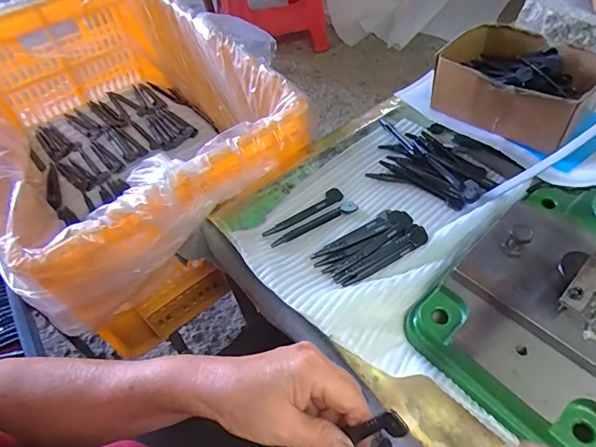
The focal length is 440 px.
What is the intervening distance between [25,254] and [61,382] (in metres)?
0.140

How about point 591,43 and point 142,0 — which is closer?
point 591,43

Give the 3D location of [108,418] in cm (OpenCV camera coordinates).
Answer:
(-12.8, 13.2, 30.0)

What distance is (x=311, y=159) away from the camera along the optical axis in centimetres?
49.5

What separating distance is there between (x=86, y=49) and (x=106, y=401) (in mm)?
583

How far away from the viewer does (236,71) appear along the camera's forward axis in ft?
1.864

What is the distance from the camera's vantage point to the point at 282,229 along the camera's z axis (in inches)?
16.94

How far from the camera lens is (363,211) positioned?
1.471 ft

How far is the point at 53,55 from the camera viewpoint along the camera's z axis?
0.675 m

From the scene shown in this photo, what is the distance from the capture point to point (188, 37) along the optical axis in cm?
60.3

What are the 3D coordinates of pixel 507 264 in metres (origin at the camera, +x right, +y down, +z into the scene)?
(0.168, 0.033, 0.343)

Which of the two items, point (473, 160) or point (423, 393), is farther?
point (473, 160)

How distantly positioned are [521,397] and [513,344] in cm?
3.8

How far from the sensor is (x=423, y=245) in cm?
40.5

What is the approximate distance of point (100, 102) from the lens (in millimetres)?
758

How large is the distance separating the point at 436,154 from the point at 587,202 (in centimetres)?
14.7

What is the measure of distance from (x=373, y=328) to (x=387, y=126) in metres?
0.261

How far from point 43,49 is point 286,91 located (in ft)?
1.318

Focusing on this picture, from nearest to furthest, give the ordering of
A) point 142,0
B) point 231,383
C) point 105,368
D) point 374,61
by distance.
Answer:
point 231,383, point 105,368, point 142,0, point 374,61

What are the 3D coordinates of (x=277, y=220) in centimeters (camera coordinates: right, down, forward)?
(-2.0, -0.3, 43.9)

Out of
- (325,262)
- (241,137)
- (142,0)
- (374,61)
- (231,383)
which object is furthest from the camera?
(374,61)

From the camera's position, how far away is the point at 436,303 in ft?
1.157

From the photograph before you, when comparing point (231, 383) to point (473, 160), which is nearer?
point (231, 383)
